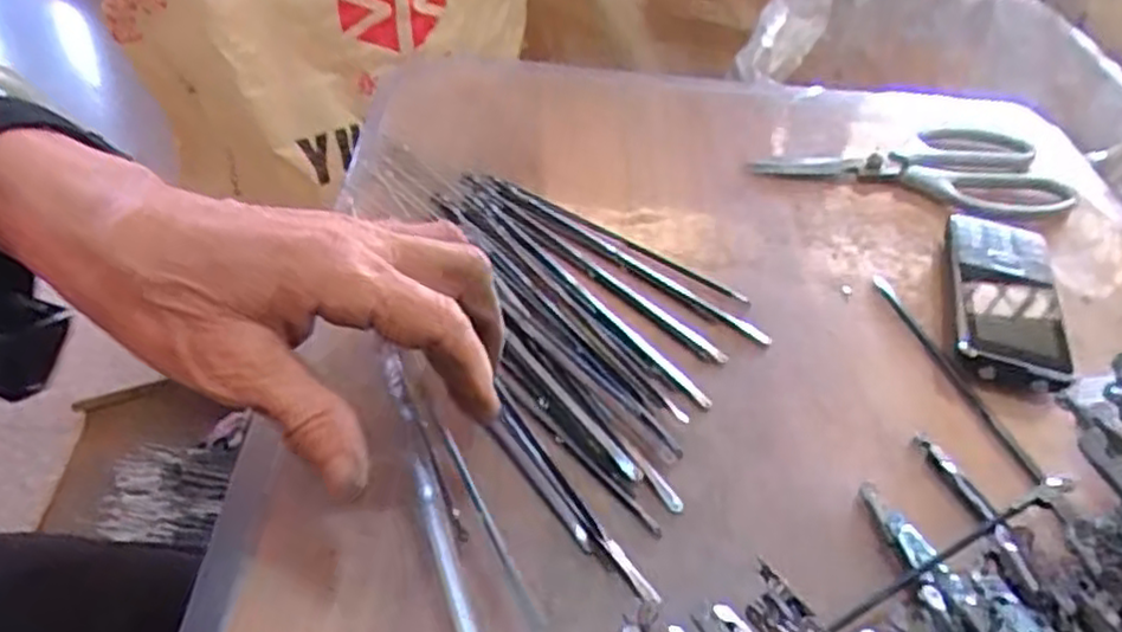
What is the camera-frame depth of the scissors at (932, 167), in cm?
51.4
